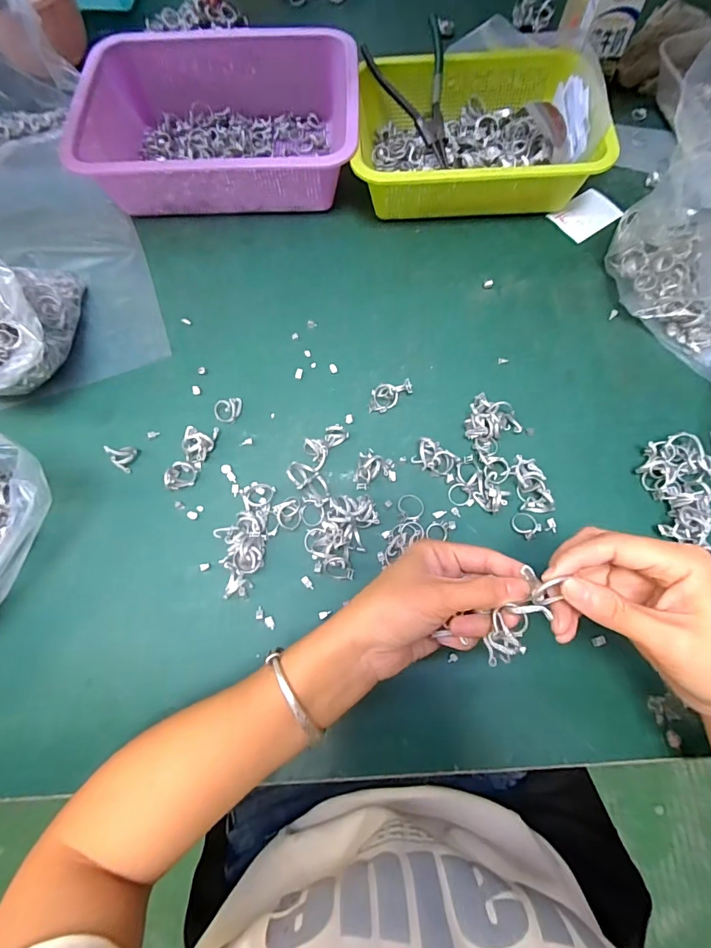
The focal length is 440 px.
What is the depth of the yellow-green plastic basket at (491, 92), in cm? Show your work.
Edges: (349, 161), (619, 149)
Actual span ≈ 30.5 cm
Span in pixels = √((619 − 349)² + (161 − 149)²) = 270 px
Depth = focal length × actual span ÷ span in pixels = 440 × 30.5 ÷ 270 = 49.7 cm
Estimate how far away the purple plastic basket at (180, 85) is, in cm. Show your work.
Edges: (63, 129), (357, 119)
Actual span ≈ 34.2 cm
Span in pixels = √((357 − 63)² + (129 − 119)²) = 294 px
Depth = focal length × actual span ÷ span in pixels = 440 × 34.2 ÷ 294 = 51.2 cm
